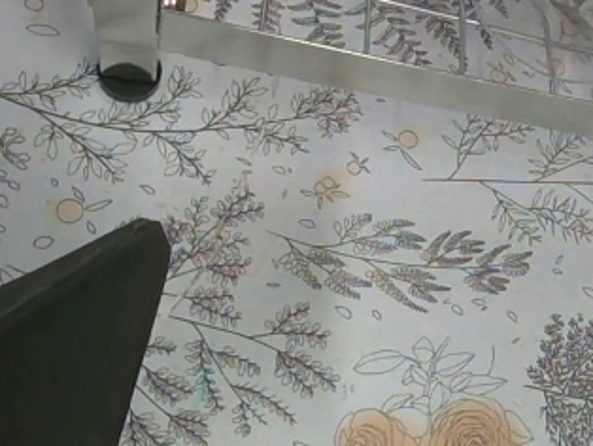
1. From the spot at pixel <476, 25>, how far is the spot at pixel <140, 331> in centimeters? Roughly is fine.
24
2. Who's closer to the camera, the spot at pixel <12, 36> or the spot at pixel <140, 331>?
spot at pixel <140, 331>
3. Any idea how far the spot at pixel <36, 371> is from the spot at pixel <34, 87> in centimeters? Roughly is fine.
19
